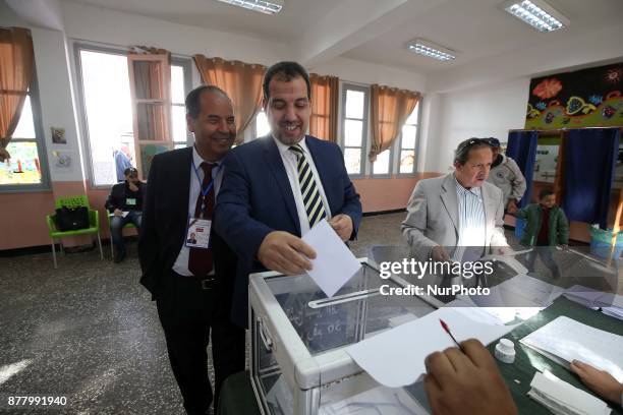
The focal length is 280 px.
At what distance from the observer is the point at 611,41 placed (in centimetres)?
390

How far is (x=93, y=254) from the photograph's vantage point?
3838mm

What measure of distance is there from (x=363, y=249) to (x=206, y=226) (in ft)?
10.6

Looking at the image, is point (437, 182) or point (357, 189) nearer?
point (437, 182)

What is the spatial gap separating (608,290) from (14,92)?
5737 millimetres

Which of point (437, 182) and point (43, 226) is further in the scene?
point (43, 226)

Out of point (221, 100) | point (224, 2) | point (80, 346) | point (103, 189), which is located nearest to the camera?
point (221, 100)

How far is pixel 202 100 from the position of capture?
1130mm

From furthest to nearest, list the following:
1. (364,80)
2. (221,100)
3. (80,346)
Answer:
(364,80) → (80,346) → (221,100)

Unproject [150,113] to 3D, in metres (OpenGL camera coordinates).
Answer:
(-2.30, 1.34, -4.03)

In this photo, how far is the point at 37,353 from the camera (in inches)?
76.3

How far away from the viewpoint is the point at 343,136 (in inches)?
234

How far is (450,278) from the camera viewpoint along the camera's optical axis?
162 cm

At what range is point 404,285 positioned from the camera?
70cm

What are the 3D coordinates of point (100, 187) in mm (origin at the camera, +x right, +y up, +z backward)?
(-3102, 291, -4145)

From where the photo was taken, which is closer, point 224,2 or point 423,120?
point 224,2

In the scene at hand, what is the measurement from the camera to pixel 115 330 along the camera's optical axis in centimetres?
222

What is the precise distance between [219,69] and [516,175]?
4308 millimetres

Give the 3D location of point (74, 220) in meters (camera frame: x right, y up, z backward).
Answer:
(-3.00, -0.16, -3.58)

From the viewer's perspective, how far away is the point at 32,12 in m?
3.06

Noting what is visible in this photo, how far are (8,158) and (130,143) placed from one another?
136 cm

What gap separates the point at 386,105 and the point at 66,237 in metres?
6.07

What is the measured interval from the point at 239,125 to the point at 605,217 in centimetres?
583
